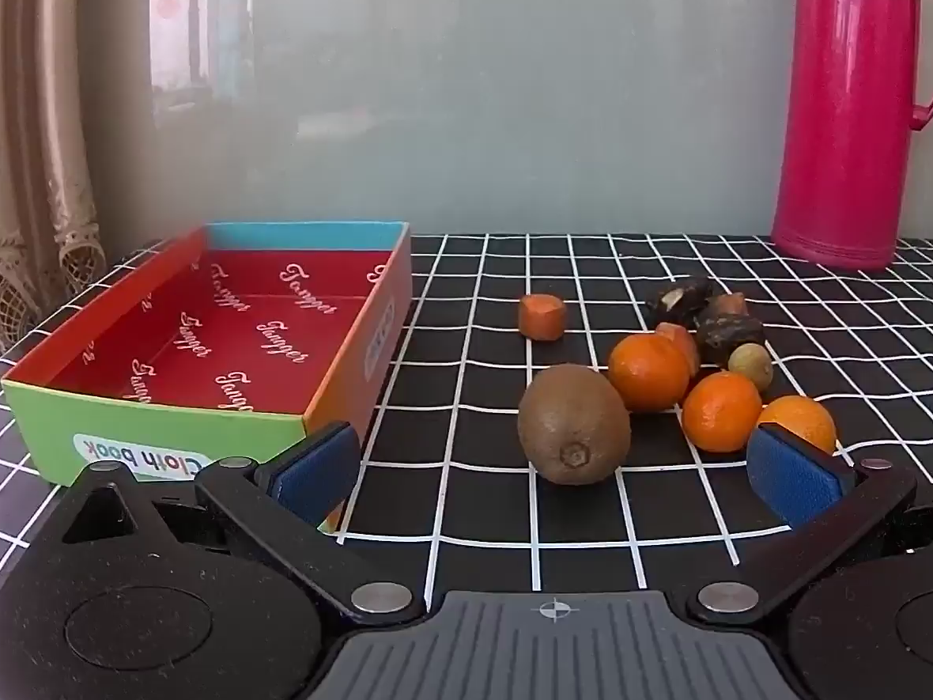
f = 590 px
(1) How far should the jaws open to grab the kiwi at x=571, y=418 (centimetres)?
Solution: roughly 4.6 cm
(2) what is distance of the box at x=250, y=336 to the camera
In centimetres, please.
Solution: 35.1 cm from the camera.
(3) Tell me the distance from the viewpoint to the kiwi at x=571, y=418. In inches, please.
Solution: About 9.1 in from the camera.
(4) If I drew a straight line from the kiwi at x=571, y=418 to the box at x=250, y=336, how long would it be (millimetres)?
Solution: It comes to 240 mm.
